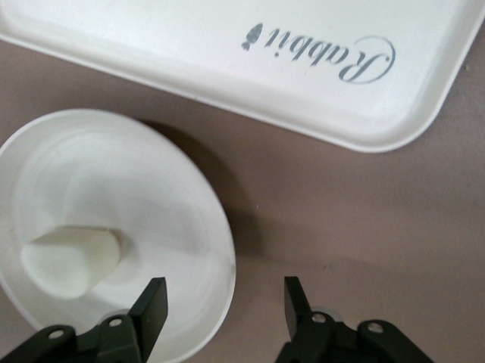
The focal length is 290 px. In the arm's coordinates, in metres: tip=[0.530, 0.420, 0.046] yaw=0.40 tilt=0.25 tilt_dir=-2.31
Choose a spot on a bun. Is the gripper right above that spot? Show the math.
Bun: at (68, 261)
Spot straight below the gripper: (237, 264)
Offset right in the image ~ -0.114 m
Offset up in the image ~ 0.000 m
Image right, in the arm's axes = (cos(yaw), sin(yaw)) = (cos(0.40), sin(0.40)) = (0.921, 0.389)
Image up, in the arm's axes = (-sin(yaw), cos(yaw)) = (-0.389, 0.921)
Move = offset right * image right + offset up * image up = -0.114 * (0.921, 0.389) + 0.000 * (-0.389, 0.921) = (-0.105, -0.044) m
Target = tip + move = (0.530, 0.420) + (-0.105, -0.044) = (0.425, 0.376) m
Length of the move = sqrt((-0.105)**2 + (-0.044)**2) = 0.114 m
Lined up (within 0.02 m)? 0.114 >= 0.02, so no
